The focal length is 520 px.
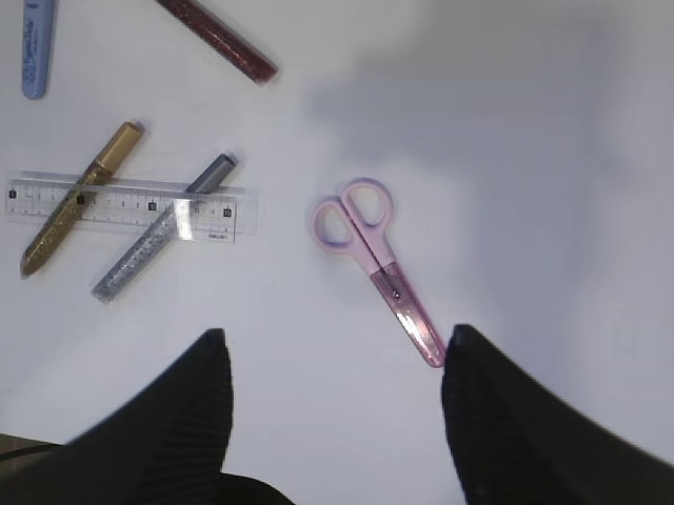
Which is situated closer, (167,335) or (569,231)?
(569,231)

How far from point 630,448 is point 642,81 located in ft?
0.89

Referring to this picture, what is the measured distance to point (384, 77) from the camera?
0.31m

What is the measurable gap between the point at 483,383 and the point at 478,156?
9.08 inches

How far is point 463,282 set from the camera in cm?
31.1

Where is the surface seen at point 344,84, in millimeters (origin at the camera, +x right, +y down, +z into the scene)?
(4, -90, 315)

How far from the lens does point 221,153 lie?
332 millimetres

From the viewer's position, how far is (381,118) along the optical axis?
0.31m

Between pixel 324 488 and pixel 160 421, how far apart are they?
0.29 m

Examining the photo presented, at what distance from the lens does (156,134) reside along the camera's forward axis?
339mm

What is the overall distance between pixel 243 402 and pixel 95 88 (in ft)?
0.75

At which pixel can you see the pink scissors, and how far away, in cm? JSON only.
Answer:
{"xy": [374, 253], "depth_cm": 31.5}

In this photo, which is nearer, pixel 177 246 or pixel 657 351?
pixel 657 351

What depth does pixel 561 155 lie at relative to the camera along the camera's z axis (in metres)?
0.29

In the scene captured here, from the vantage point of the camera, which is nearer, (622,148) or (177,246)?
(622,148)

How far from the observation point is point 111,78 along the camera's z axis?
34.2 centimetres

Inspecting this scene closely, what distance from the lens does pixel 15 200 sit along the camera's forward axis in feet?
1.17

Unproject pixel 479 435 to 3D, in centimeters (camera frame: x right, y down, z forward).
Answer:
(2.6, 3.7, 9.5)
